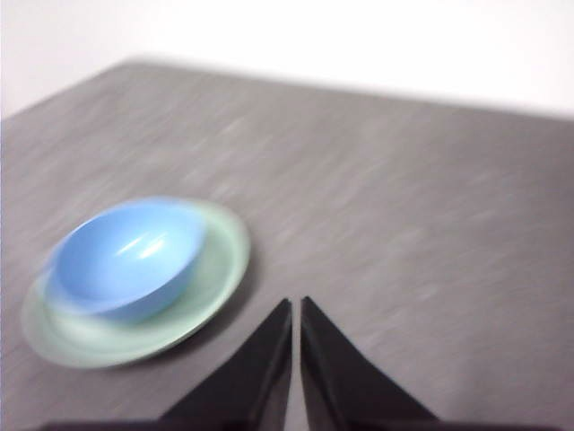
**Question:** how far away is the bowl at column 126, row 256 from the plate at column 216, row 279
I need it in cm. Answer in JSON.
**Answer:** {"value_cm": 10.7}

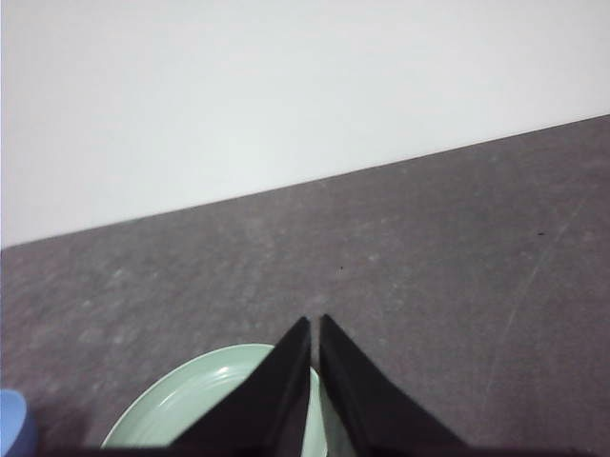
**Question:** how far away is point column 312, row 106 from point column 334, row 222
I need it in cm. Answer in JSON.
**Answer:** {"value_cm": 21.4}

